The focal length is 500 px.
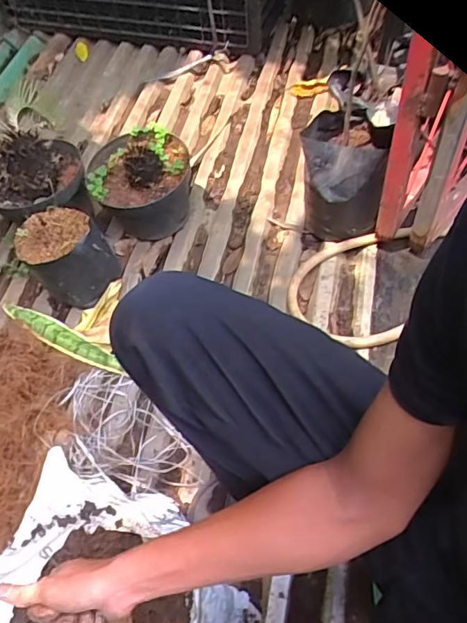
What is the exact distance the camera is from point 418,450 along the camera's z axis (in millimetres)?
389

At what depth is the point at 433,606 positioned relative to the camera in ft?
1.520

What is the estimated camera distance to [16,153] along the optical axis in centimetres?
96.2

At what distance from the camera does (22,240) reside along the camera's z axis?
927 millimetres

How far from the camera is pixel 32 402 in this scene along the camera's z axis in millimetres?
893

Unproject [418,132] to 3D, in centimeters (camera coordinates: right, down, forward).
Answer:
(29.3, -28.3, 78.6)

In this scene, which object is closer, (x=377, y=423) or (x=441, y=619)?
(x=377, y=423)

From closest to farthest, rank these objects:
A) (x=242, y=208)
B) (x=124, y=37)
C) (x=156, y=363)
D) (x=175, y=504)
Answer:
(x=156, y=363) < (x=175, y=504) < (x=242, y=208) < (x=124, y=37)

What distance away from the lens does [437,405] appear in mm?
350

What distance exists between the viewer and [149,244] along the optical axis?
107.5 cm

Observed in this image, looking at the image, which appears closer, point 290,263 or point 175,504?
point 175,504

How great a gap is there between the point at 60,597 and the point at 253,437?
260mm

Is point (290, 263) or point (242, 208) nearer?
point (290, 263)

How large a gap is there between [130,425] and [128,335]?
46.6 cm

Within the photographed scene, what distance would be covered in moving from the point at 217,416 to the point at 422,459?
0.598 feet

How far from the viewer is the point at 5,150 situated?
0.957 m

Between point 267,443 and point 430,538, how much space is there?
0.173 meters

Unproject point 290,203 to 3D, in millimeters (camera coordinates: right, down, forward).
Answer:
(127, -240, 1102)

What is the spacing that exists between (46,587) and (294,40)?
1.462 meters

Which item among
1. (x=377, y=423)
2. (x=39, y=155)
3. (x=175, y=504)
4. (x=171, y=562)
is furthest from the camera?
(x=39, y=155)

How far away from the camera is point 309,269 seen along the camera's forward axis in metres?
0.990

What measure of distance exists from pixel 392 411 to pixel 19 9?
5.944ft

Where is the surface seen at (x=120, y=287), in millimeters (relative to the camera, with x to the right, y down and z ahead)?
(-229, -49, 1009)
